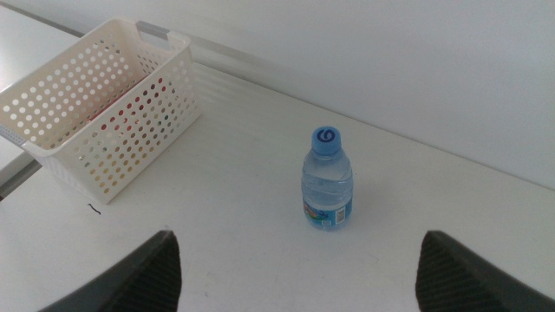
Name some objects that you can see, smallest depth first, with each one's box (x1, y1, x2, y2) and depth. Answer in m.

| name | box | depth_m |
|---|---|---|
| clear plastic water bottle | [302, 127, 353, 231] | 0.445 |
| white plastic basket | [0, 18, 200, 203] | 0.698 |

